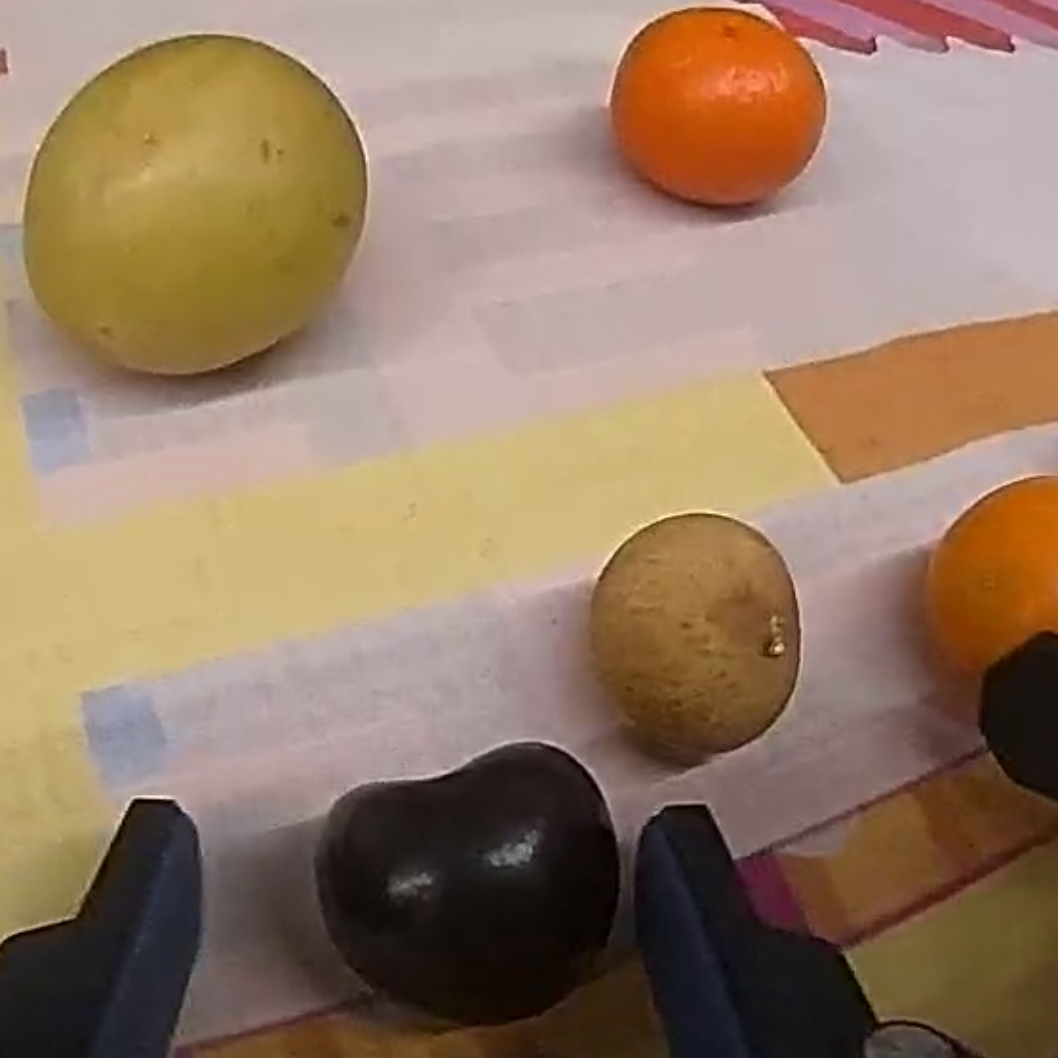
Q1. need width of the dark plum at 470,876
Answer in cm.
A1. 2.9

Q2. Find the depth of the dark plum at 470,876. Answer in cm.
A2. 10.4

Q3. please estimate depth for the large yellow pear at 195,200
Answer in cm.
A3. 14.3

